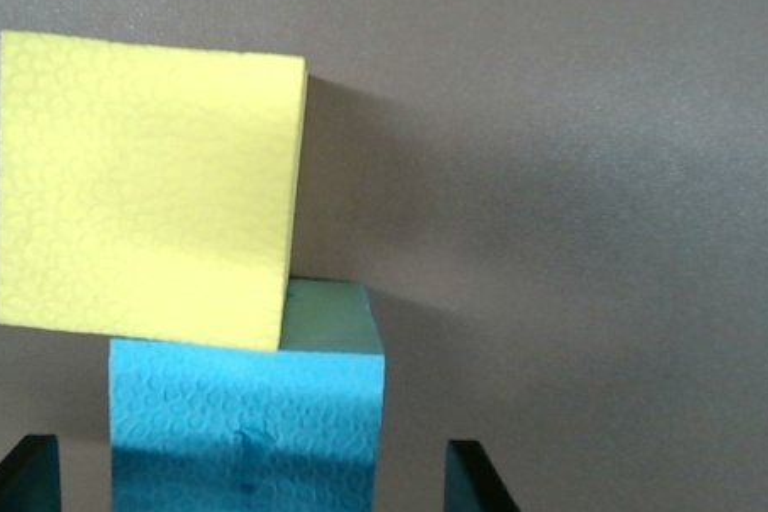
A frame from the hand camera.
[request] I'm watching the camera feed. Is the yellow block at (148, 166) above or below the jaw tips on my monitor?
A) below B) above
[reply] B
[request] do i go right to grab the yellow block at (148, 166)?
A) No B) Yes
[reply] A
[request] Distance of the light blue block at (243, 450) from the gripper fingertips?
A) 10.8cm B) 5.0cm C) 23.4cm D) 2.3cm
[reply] D
